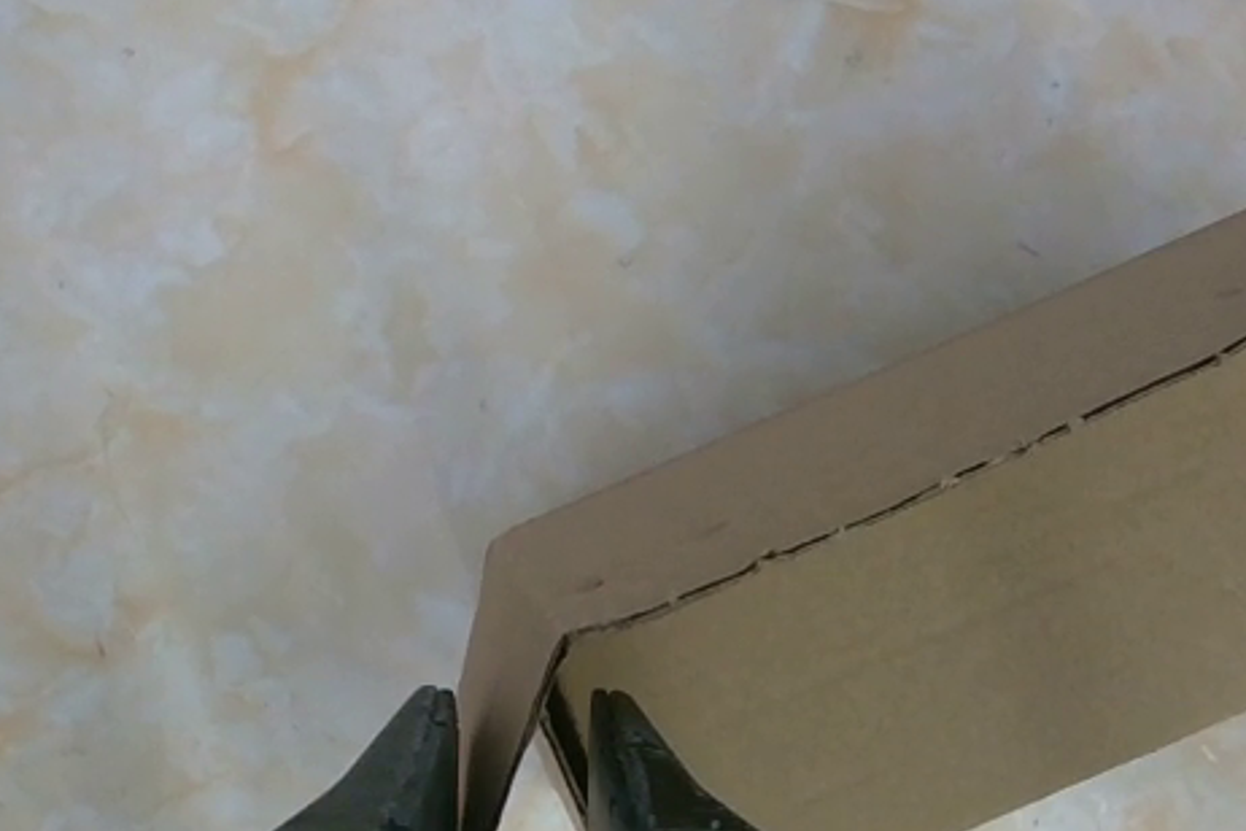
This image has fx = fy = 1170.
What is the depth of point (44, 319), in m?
0.360
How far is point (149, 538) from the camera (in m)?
0.356
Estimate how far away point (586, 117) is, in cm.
37.0
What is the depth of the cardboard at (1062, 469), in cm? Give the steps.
Physical size: about 7.5 cm
Opposite edges: (998, 321), (1178, 737)
Size in pixels = sqrt((1178 - 998)^2 + (737 - 321)^2) = 453 px
Depth = focal length * physical size / size in pixels = 1170 * 7.5 / 453 = 19.4 cm
